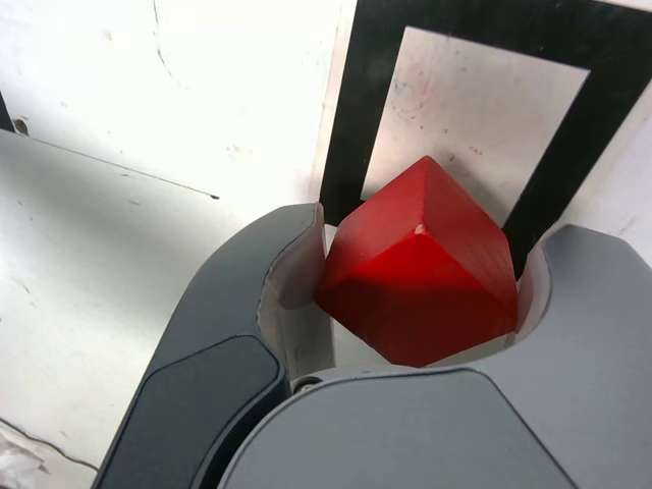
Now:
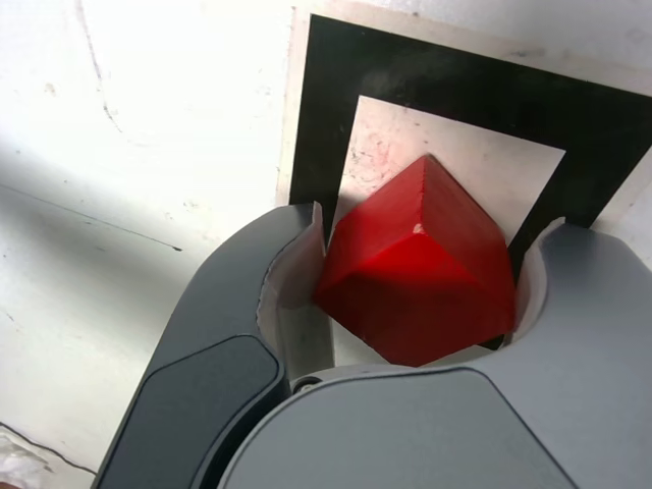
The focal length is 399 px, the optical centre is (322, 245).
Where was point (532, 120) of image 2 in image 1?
[560, 43]
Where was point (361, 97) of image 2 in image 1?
[407, 28]
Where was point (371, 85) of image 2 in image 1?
[418, 13]
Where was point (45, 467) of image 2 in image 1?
[40, 466]
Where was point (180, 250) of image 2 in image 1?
[218, 198]
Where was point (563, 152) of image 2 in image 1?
[587, 72]
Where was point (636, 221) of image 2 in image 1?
[650, 136]
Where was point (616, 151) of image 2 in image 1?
[635, 68]
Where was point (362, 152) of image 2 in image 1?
[404, 83]
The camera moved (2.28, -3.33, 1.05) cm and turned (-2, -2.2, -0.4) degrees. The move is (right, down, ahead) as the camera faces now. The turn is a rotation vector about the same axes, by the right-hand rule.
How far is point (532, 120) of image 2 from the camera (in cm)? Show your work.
Match in image 1: (560, 43)
Lens distortion: small
Corrected for the turn = (560, 43) rotated by (2, 2.2, 0.4) degrees = (588, 22)
Disparity in y = 22 − 120 = -98 px
Pixels from centre = 22 − 245 = -223 px
Depth = (focal length × move down − pixels from centre × move ahead) ÷ disparity = (399 × (-3.33) − (-223) × 1.05) ÷ (-98) = (-1328.67 − (-234.15)) ÷ (-98) = -1094.52 ÷ (-98) = 11.2 cm
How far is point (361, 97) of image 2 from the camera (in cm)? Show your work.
Match in image 1: (407, 28)
Lens distortion: small
Corrected for the turn = (407, 28) rotated by (2, 2.2, 0.4) degrees = (427, 8)
Disparity in y = 8 − 97 = -89 px
Pixels from centre = 8 − 245 = -237 px
Depth = (focal length × move down − pixels from centre × move ahead) ÷ disparity = (399 × (-3.33) − (-237) × 1.05) ÷ (-89) = (-1328.67 − (-248.85)) ÷ (-89) = -1079.82 ÷ (-89) = 12.1 cm
